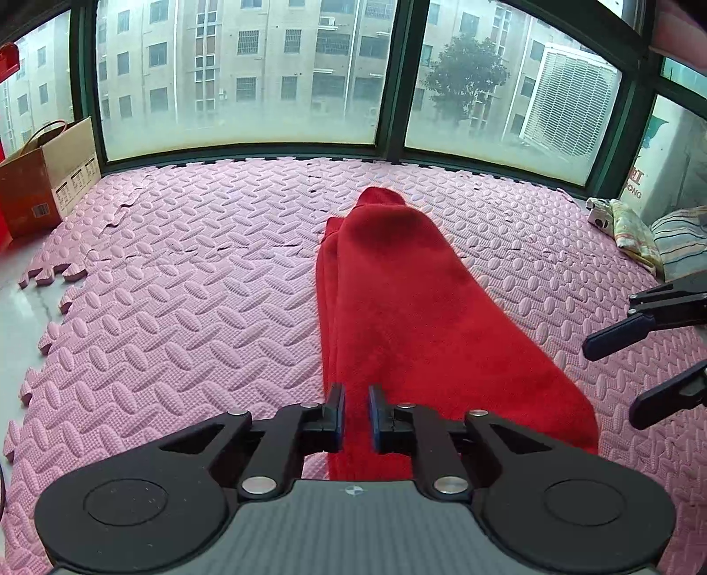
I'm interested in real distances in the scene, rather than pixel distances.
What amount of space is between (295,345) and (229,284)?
0.096 metres

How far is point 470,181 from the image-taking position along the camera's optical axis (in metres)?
0.562

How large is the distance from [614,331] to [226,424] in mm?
223

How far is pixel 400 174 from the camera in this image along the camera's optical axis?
0.523 metres

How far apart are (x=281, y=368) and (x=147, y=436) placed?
10.9 centimetres

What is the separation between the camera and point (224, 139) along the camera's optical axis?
536 millimetres

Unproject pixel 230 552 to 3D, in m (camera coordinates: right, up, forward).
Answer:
(-0.020, -0.039, 0.040)

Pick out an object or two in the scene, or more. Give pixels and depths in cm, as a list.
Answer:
- pink foam mat (186, 301): 26.4 cm

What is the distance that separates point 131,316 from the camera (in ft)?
0.802

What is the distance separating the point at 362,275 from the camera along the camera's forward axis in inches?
9.57

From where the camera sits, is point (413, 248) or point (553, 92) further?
point (553, 92)

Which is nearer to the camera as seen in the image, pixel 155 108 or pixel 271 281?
pixel 271 281

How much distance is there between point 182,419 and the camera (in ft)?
0.613

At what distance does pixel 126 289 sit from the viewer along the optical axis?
10.49 inches

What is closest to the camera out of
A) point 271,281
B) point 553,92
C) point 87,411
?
point 87,411

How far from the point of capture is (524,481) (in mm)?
56

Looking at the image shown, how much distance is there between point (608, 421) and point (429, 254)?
0.226m

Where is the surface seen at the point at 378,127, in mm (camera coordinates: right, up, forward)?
(45, 356, 564)
